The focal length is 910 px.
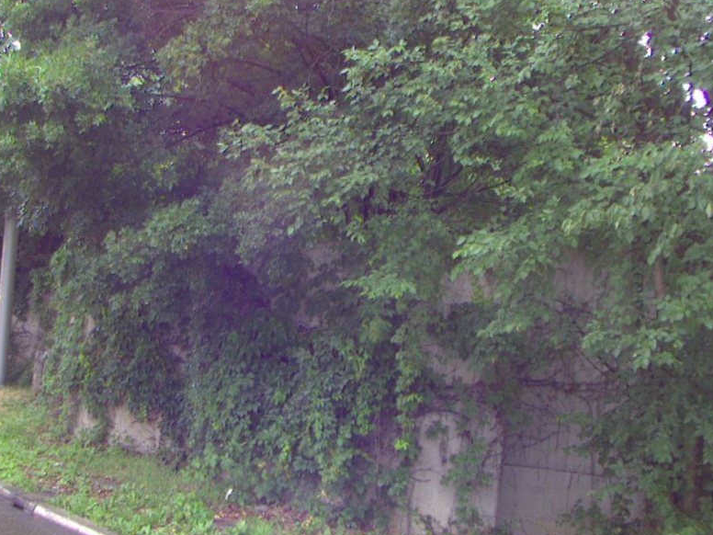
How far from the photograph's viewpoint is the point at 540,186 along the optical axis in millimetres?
6072

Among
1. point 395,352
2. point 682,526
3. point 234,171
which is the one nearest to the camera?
point 682,526

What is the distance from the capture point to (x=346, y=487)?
9.46 m

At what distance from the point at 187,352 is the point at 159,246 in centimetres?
472

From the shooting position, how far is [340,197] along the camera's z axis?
7017 millimetres

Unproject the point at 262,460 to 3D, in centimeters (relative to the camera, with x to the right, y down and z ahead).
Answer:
(-108, 211, 1016)

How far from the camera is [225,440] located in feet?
33.4

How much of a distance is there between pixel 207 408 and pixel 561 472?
404 cm

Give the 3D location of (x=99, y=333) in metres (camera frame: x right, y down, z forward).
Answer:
(-3.91, 0.94, 13.46)

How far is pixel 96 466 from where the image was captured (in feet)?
36.4

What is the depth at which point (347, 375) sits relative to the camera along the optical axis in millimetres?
9130

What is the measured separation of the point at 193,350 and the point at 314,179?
6.68m

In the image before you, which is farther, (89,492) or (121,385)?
(121,385)

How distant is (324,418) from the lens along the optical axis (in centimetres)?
892

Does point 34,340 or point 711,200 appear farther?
point 34,340

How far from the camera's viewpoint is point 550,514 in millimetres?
10258

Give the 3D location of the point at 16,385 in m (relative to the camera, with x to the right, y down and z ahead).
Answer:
(-9.07, 2.99, 23.24)

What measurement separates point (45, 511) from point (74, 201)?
3.59 metres

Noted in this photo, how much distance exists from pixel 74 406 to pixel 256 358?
538cm

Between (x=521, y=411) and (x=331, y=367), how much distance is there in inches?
76.6

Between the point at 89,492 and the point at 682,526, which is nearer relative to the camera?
the point at 682,526

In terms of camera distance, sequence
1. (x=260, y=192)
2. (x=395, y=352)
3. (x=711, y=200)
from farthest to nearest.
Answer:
(x=395, y=352) > (x=260, y=192) > (x=711, y=200)

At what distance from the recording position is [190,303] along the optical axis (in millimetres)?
9854
